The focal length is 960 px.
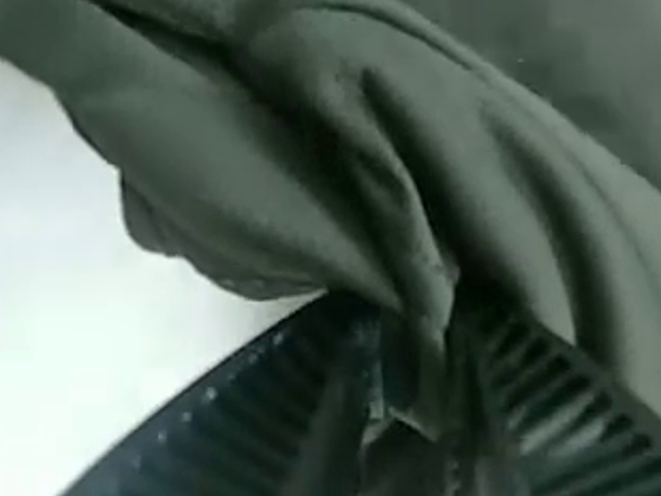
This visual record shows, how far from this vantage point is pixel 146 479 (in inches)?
3.72

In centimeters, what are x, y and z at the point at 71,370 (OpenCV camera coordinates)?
(-4.1, 2.0, 16.7)

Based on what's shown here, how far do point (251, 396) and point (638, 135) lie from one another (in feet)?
0.26

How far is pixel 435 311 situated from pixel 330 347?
18mm

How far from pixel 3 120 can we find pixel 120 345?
0.04 metres

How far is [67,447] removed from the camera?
6.68 inches

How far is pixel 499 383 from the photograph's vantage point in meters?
0.11

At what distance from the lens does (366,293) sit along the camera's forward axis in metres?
0.13

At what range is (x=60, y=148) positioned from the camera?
0.518 ft

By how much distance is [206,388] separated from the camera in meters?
0.11

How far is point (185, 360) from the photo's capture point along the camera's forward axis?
6.55 inches

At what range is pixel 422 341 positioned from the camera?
12.9cm

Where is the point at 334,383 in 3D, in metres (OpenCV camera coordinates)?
(0.001, 0.015, 0.112)

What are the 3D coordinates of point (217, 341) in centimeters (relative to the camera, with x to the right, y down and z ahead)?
(-1.8, 1.5, 16.6)

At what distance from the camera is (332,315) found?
12.5 centimetres
